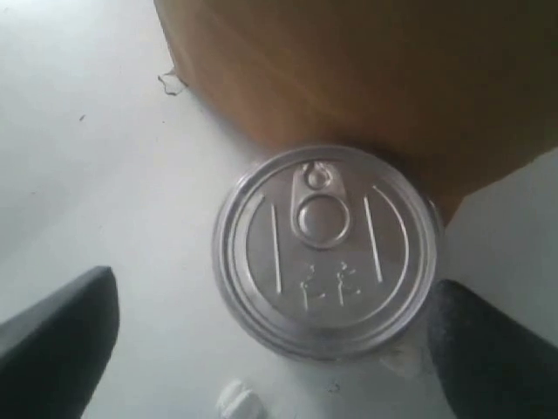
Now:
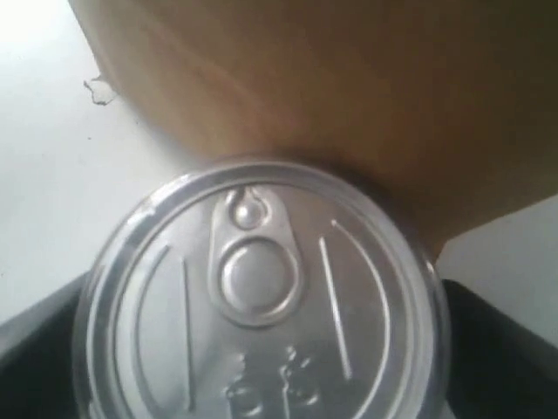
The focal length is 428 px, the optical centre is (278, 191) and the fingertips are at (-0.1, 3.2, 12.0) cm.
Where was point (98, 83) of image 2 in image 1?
[170, 77]
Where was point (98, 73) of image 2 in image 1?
[169, 69]
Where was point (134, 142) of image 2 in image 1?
[199, 126]
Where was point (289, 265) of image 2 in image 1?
[343, 212]
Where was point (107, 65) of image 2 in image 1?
[186, 61]
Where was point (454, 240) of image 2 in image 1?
[463, 206]
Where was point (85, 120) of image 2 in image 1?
[159, 107]
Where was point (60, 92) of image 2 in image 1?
[138, 83]
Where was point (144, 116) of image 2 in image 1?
[209, 106]
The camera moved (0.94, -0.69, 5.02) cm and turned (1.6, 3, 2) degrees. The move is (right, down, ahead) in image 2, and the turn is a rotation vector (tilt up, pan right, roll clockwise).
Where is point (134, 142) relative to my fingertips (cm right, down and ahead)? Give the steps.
Match in image 1: (199, 126)
Lens distortion: small
Corrected for the turn = (199, 126) rotated by (-1.6, -3, -2) degrees = (174, 141)
Disparity in x = 174 - 134 = 40 px
Pixels from centre = 174 - 278 = -104 px
Depth = (focal length × move right - pixels from centre × move ahead) / disparity = (428 × 0.94 - (-104) × 5.02) / 40 = (402.32 - (-522.08)) / 40 = 924.4 / 40 = 23.1 cm
Right of the camera = (x - centre x) × depth / focal length = (134 - 278) × 23.1 / 428 = -7.8 cm
Down from the camera = (y - centre y) × depth / focal length = (142 - 191) × 23.1 / 428 = -2.6 cm
Offset = (right, down, depth) - fingertips = (-7.8, -2.6, 23.1) - (-0.1, 3.2, 12.0) = (-7.7, -5.8, 11.1) cm
Is that point where the fingertips would close? no
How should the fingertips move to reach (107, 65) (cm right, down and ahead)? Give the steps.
Match in image 1: (186, 61)
Lens distortion: small
Corrected for the turn = (186, 61) rotated by (-1.6, -3, -2) degrees = (159, 76)
Disparity in x = 159 - 107 = 52 px
Pixels from centre = 159 - 278 = -119 px
Depth = (focal length × move right - pixels from centre × move ahead) / disparity = (428 × 0.94 - (-119) × 5.02) / 52 = (402.32 - (-597.38)) / 52 = 999.7 / 52 = 19.2 cm
Right of the camera = (x - centre x) × depth / focal length = (107 - 278) × 19.2 / 428 = -7.7 cm
Down from the camera = (y - centre y) × depth / focal length = (65 - 191) × 19.2 / 428 = -5.7 cm
Offset = (right, down, depth) - fingertips = (-7.7, -5.7, 19.2) - (-0.1, 3.2, 12.0) = (-7.6, -8.9, 7.2) cm
Is that point where the fingertips would close? no
